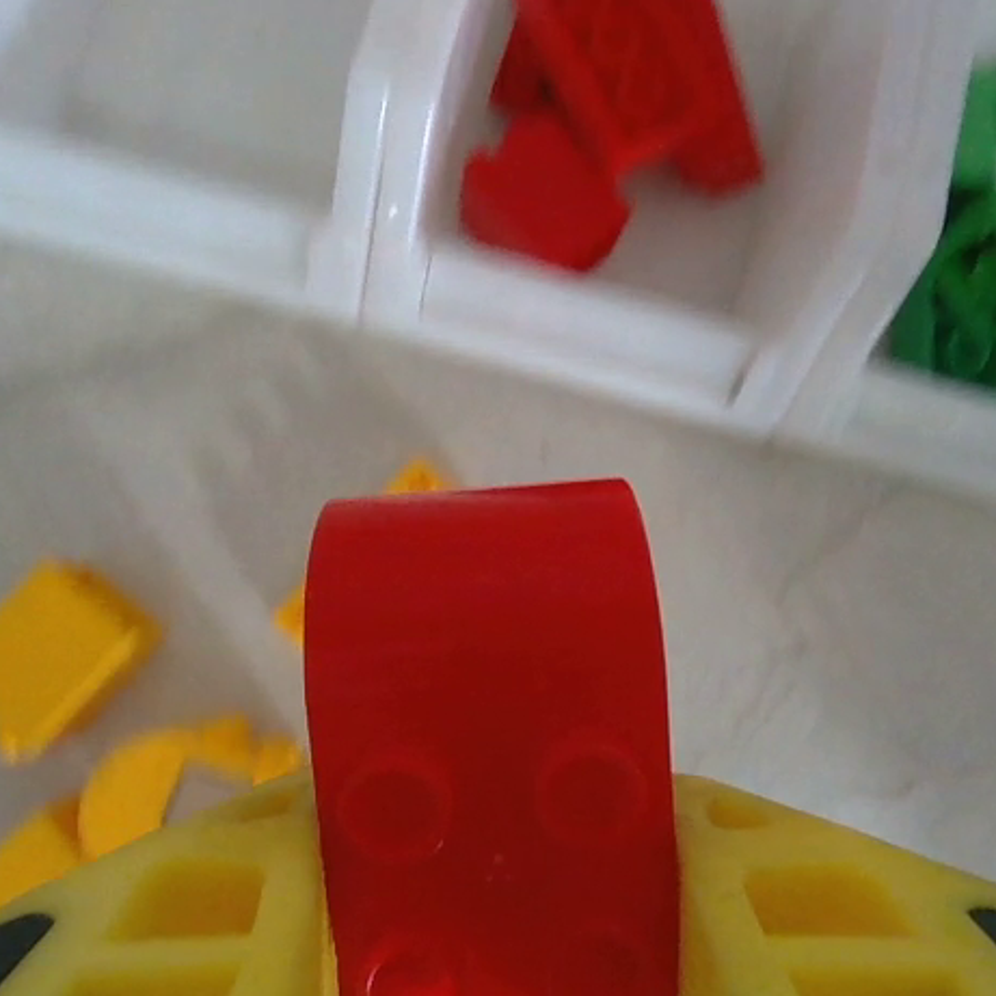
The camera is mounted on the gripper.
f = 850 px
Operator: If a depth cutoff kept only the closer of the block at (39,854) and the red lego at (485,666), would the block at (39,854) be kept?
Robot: no
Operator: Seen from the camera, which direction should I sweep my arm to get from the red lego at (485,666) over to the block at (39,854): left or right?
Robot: left
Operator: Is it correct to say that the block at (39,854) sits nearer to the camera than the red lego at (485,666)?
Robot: no
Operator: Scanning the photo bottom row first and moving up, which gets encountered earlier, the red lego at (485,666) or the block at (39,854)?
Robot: the block
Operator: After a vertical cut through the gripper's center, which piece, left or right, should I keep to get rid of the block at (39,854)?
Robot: right
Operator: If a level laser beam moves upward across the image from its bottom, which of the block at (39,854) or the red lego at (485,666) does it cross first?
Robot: the block
